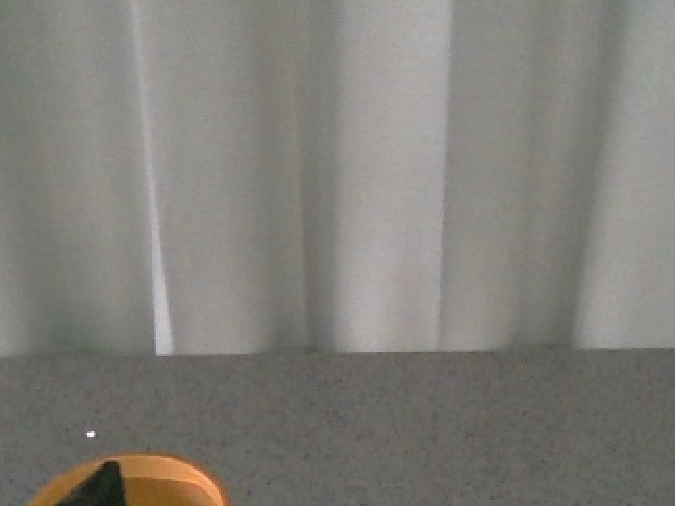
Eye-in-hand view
distance from the surface at (263, 73) to the surface at (192, 44) in inches? Say it as you would aloud.
two inches
How far from the camera would you say the surface at (434, 32) is in inches? Say it as you would aloud.
twenty-one inches
Depth order question: does the surface at (484, 280) come after the surface at (192, 44) going away from the camera?
yes
Find the real distance, not the image one, between the surface at (484, 280) and the surface at (494, 400). Use inches. Say it as you would aloud.
four inches
I'd like the distance from the camera to the surface at (276, 103). Use inches. Say it as you would aloud.
twenty-three inches
What's the distance between the surface at (434, 32) and the surface at (276, 103) in inches? Say it as you would aloud.
five inches
Guess how far the surface at (261, 109) is from the lens. Use inches. Say it as you would aloud.
twenty-three inches
Distance of the surface at (263, 73) from the lens in inches? Say it as you would aloud.
twenty-two inches
